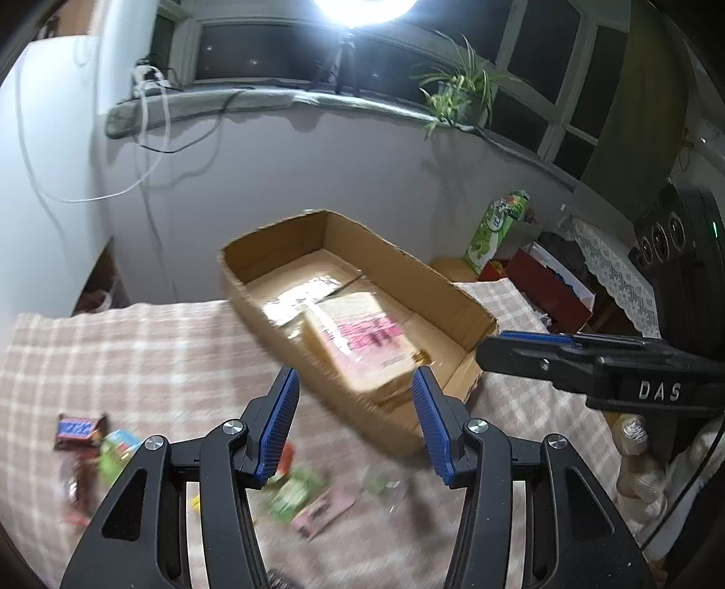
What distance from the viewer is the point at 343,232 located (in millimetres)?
343

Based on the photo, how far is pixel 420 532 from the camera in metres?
0.156

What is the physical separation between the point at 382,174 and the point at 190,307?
0.534 metres

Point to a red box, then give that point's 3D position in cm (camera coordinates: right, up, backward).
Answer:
[539, 280], at (52.3, 5.8, -67.3)

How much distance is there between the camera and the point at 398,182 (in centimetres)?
65.1

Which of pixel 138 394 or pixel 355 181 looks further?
pixel 355 181

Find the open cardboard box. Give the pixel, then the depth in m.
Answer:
(471,308), 0.276 m

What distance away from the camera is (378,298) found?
33.0cm

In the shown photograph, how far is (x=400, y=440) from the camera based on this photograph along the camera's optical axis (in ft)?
0.578

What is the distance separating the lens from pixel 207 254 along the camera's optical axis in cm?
62.8

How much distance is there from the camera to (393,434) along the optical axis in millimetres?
176

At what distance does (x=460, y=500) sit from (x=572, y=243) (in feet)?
3.656

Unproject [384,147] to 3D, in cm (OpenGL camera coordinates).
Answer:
(6.3, 35.4, -57.4)

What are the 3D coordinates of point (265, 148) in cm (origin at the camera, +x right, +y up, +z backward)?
(-19.1, 31.8, -49.8)

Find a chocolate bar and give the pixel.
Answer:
(79, 427)

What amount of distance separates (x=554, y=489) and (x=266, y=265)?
12.59 inches

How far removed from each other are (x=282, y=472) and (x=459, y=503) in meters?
0.147

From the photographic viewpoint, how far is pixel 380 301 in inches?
12.85

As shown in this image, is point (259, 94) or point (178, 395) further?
point (259, 94)

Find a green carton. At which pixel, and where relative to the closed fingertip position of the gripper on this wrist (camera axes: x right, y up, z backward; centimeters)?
(496, 229), offset (43.7, 25.9, -64.4)

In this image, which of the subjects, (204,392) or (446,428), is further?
(204,392)
